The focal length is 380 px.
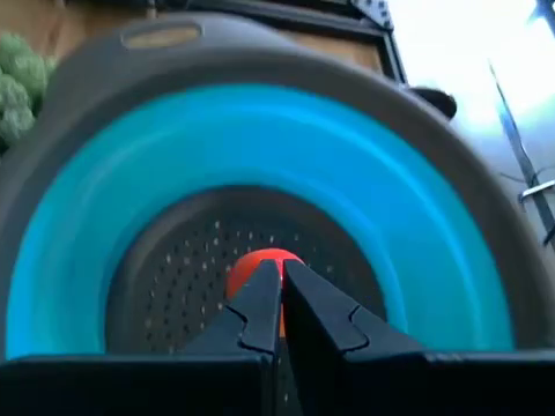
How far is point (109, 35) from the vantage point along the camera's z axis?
14.4cm

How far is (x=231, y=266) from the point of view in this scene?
188 millimetres

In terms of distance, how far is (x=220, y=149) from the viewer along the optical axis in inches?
7.05

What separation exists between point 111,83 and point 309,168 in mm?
101

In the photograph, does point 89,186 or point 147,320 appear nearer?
point 89,186

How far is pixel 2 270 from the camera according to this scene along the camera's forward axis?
3.95 inches

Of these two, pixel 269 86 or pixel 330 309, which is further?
pixel 269 86

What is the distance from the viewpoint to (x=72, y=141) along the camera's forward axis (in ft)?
0.410

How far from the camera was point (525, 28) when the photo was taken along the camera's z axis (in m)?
2.414

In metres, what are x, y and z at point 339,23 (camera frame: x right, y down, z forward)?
(0.083, -0.251, 0.516)

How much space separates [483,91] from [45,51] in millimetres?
2138

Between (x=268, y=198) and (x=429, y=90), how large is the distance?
355 mm

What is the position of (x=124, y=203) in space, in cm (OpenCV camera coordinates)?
(-6.5, -0.2, 15.5)

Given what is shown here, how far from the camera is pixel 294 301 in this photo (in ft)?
0.277

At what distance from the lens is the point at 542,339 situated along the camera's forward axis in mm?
137

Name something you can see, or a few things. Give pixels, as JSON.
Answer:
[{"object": "small red fruit", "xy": [244, 269]}]

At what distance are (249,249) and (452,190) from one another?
0.099 metres

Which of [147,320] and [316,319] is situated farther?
[147,320]
